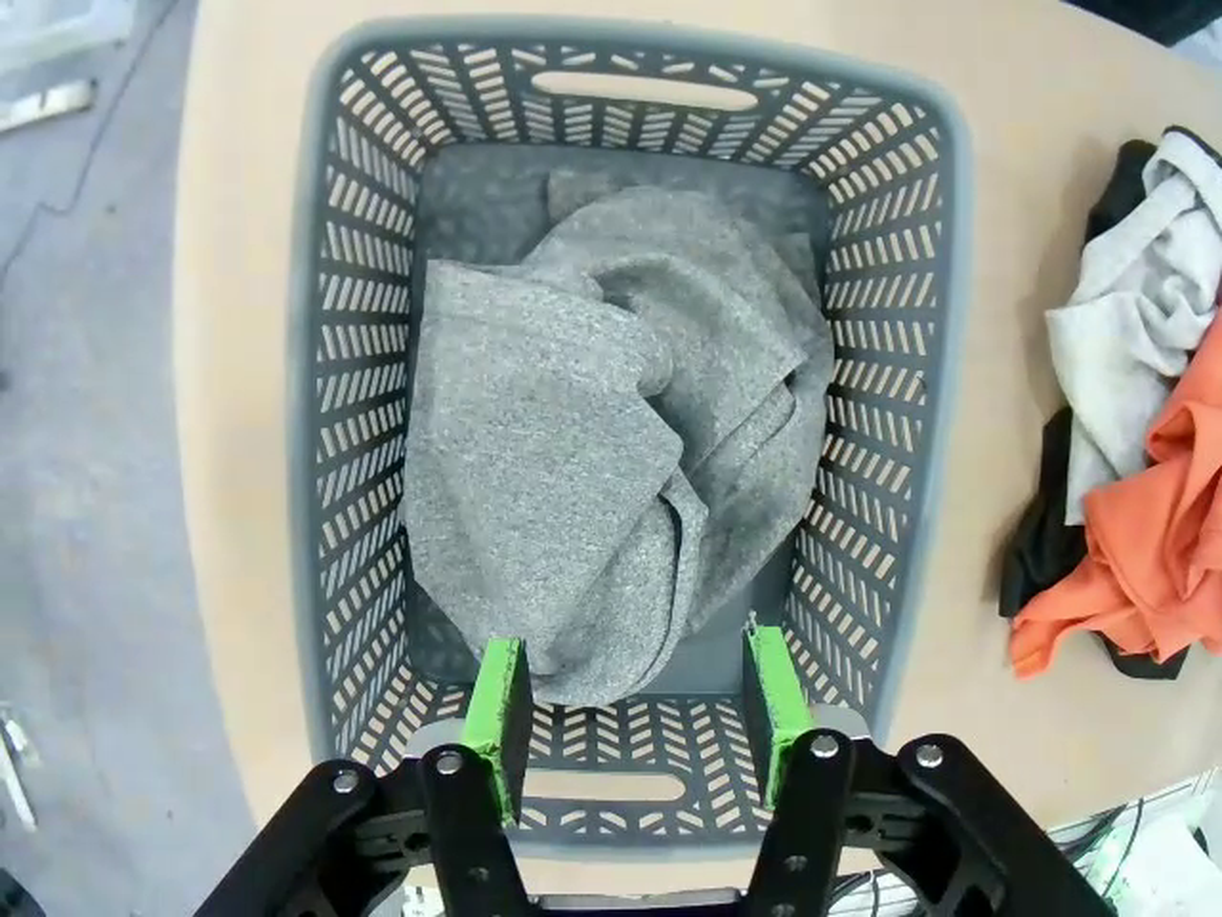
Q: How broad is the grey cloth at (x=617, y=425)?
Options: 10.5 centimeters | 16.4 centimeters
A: 16.4 centimeters
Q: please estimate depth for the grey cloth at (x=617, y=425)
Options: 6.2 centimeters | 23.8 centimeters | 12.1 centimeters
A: 23.8 centimeters
